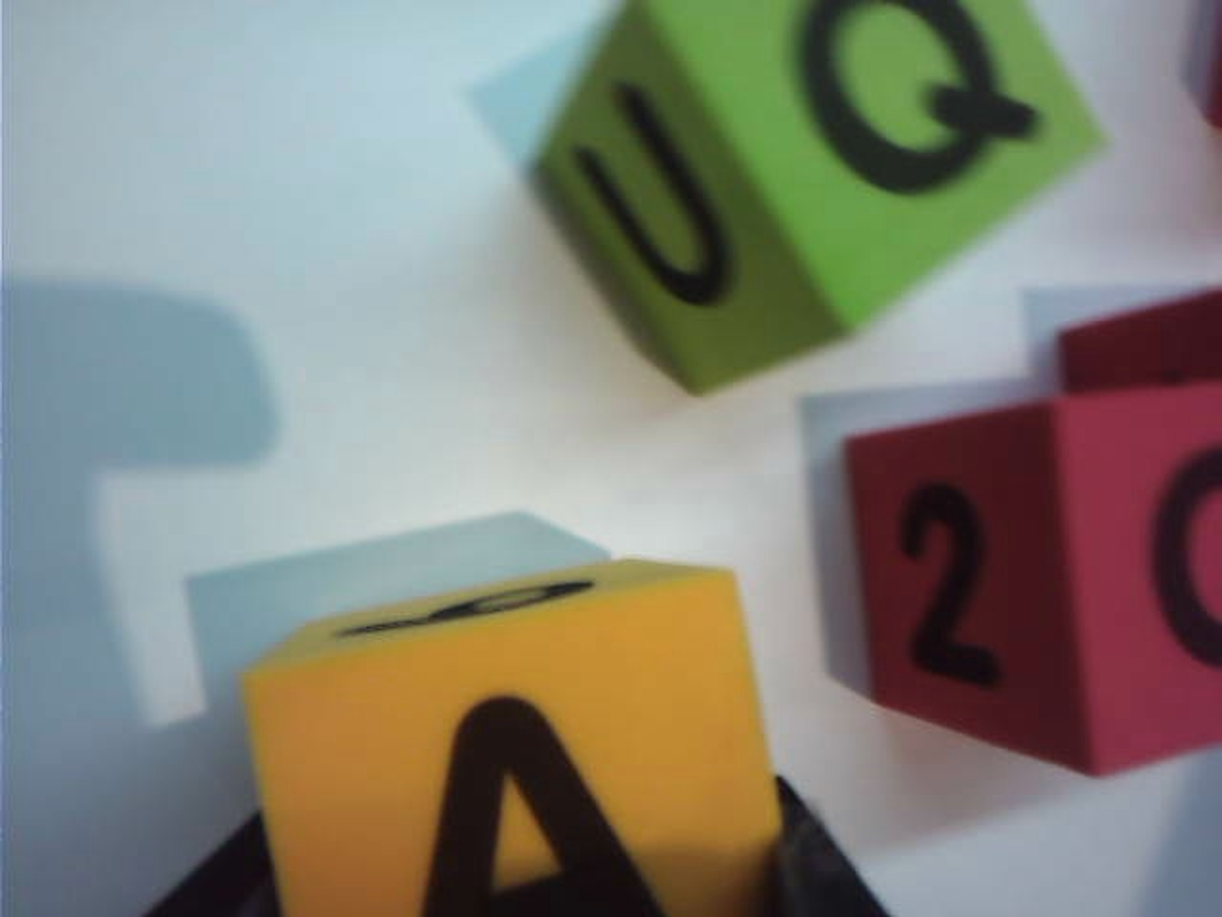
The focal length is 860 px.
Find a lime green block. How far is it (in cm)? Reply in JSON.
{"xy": [766, 163], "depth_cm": 10.2}
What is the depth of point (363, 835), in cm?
8.3
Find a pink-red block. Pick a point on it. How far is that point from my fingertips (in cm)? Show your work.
Where the fingertips would meet: at (542, 808), depth ≈ 9.5 cm
Pink-red block: at (1041, 539), depth ≈ 11.8 cm
Ahead = object depth − fingertip depth = 11.8 − 9.5 = 2.3 cm
Right of the fingertips ≈ 6.5 cm
Down from the fingertips ≈ -2.7 cm
Distance = √(ahead² + right² + down²) = √(2.3² + 6.5² + (-2.7)²) = 7.4 cm
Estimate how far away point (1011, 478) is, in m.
0.123
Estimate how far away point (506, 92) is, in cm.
14.5
